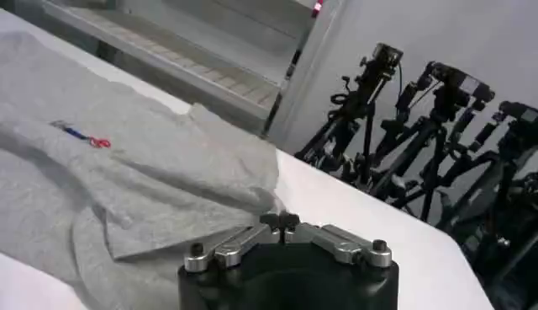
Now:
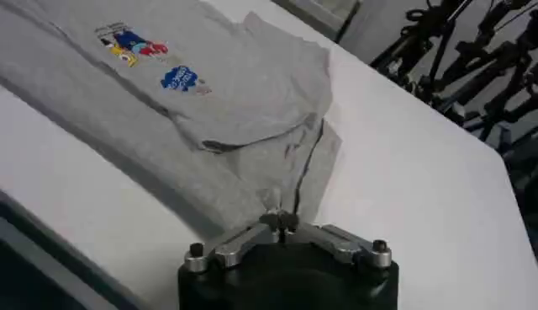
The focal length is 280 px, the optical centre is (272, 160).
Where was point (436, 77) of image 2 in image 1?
[371, 152]
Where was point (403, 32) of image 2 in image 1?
[329, 116]
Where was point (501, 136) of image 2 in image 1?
[442, 201]
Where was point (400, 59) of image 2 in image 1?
[334, 138]
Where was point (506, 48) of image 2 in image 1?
[423, 122]
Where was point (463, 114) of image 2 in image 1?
[403, 184]
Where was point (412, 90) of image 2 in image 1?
[350, 168]
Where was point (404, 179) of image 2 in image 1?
out of view
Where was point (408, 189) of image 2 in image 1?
out of view
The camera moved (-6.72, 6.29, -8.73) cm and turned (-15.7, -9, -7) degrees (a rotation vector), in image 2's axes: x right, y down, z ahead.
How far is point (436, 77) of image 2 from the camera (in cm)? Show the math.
Match in image 1: (371, 152)
Lens distortion: small
With the camera's turn undone = (371, 152) rotated by (15.7, 9, 7) degrees = (435, 86)
Shift in y = 86 − 77 = 9 px, too small to triangulate
Depth by eye ≈ 100.6 cm
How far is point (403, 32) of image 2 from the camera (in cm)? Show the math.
Match in image 1: (329, 116)
Lens distortion: small
With the camera's turn undone = (329, 116) rotated by (15.7, 9, 7) degrees = (395, 39)
Shift in x = 395 − 403 = -8 px, too small to triangulate
Depth by eye ≈ 93.4 cm
